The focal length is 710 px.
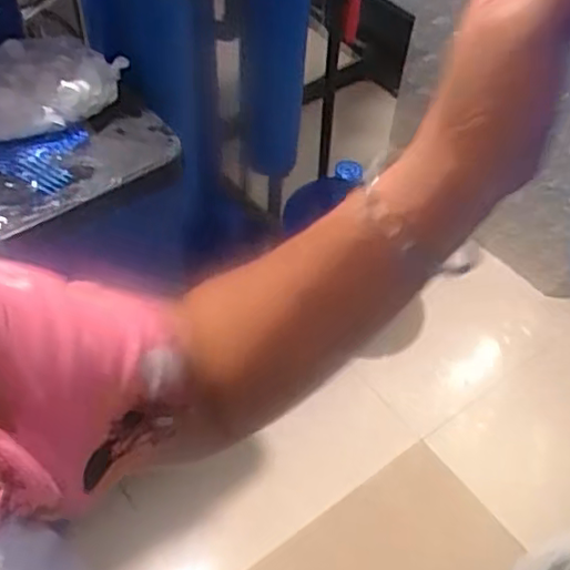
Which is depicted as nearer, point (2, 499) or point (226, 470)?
point (2, 499)

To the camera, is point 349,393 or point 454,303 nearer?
point 349,393

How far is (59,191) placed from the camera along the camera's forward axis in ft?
3.16

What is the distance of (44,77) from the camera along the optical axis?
97.7cm

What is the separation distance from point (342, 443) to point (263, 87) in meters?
0.85

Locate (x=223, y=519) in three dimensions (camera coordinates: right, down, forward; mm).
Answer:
(-129, 494, 1486)

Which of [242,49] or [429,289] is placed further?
[429,289]

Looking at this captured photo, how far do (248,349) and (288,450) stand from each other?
1.18 m

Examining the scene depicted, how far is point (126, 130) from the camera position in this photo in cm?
102.5

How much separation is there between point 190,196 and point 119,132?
462 mm

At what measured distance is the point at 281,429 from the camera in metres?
1.51

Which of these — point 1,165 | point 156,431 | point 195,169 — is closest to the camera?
point 156,431

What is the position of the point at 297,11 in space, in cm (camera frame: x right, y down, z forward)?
(2.4, -51.9, 136.2)

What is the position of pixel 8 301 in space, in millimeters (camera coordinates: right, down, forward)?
(-111, 6, 282)

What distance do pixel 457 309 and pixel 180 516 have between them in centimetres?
108.6

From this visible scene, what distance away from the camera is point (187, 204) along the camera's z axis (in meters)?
1.49

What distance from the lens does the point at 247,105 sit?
1811 millimetres

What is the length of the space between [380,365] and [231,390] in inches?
96.13

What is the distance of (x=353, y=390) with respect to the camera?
1.53 metres

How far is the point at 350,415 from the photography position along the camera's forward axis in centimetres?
150.9

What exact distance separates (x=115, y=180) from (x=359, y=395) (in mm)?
798

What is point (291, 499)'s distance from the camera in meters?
1.47

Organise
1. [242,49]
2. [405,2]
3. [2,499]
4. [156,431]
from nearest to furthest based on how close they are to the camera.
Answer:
[2,499] < [156,431] < [242,49] < [405,2]
